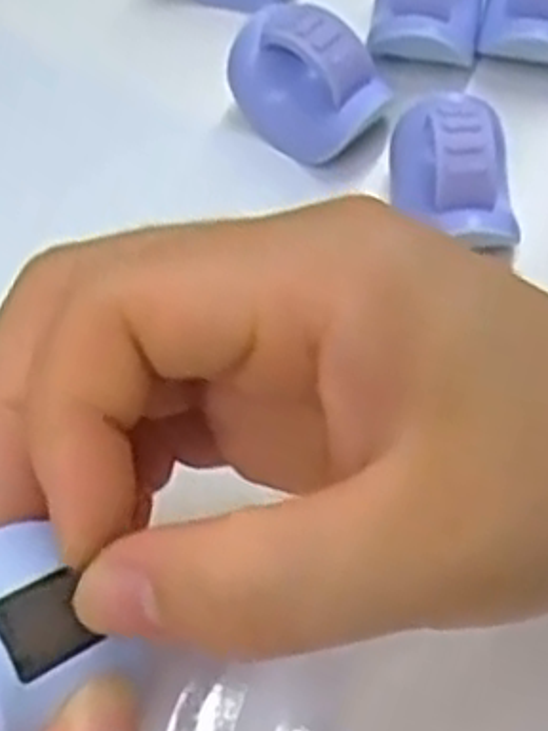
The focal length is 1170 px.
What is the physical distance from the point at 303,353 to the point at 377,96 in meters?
0.157

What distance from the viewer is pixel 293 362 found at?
0.587 ft

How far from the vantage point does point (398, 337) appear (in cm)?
17.2

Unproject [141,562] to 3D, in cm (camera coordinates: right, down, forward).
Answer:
(-1.9, 2.9, 17.2)

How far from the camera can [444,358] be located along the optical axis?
170 mm

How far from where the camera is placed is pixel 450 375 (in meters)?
0.169

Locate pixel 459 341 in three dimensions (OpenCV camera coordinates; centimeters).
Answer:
(2.7, -0.3, 17.2)

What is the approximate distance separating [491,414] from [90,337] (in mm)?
59

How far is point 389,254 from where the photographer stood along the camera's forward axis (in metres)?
0.175

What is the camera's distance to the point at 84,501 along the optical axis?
0.573 ft

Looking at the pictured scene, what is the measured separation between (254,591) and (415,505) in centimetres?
2.6

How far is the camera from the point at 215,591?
0.161 metres

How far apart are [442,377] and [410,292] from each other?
0.014 meters

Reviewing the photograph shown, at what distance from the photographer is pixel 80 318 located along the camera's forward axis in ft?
0.568

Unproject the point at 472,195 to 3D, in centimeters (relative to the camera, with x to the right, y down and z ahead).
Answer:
(4.8, -4.0, 28.7)

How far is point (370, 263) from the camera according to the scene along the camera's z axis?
0.572ft
